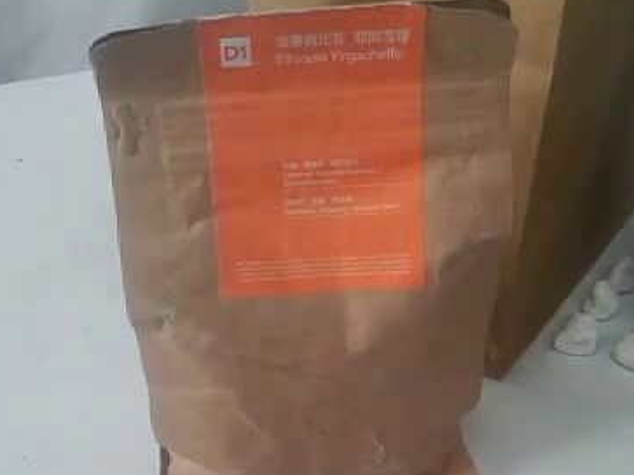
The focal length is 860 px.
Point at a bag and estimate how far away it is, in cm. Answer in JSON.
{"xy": [310, 161], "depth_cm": 26.7}
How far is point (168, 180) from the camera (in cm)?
26.4
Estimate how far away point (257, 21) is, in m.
0.246
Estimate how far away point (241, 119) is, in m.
0.260
